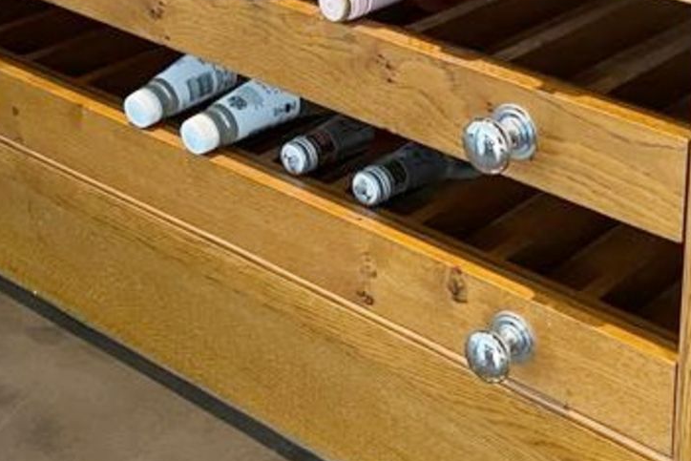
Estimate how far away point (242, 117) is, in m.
1.195
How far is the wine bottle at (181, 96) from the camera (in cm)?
123.5
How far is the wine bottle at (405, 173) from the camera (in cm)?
112.8
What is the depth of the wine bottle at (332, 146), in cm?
119.2
